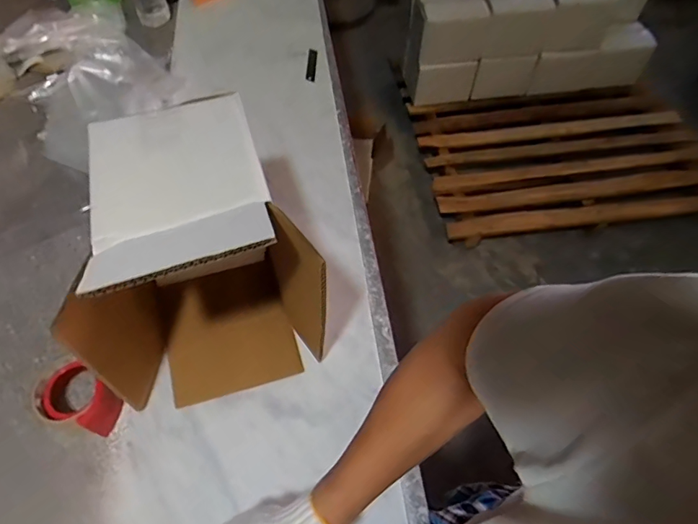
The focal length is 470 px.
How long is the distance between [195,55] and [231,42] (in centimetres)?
8.6

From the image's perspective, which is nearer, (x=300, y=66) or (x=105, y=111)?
(x=105, y=111)

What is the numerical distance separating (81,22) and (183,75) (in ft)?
1.015

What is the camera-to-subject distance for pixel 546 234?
1697mm

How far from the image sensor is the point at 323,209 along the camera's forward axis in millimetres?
726

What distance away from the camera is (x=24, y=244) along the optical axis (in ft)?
2.348

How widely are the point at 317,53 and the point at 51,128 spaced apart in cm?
52.2

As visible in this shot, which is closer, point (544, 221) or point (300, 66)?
point (300, 66)

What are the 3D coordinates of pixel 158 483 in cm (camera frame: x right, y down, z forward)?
(-21.3, 24.7, 51.3)

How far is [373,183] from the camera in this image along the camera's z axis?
185.6 cm

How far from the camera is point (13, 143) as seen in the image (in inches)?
32.05

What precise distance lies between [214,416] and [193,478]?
0.228 ft

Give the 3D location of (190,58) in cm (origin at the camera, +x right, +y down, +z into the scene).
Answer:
(-32.2, -41.1, 93.5)

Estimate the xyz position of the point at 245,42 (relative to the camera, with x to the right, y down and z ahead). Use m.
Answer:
(-0.218, -0.458, 0.977)

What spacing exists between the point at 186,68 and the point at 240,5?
0.837 feet

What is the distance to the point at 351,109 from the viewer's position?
6.771ft

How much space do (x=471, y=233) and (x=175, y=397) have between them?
1.347m

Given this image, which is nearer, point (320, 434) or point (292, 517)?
point (292, 517)

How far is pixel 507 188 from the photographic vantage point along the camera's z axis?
1.873 meters

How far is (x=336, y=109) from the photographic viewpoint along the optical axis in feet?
2.813

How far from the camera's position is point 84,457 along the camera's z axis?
526mm

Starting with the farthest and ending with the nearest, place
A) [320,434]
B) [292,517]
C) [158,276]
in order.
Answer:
[320,434] > [292,517] > [158,276]

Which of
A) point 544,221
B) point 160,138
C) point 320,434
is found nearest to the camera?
point 160,138
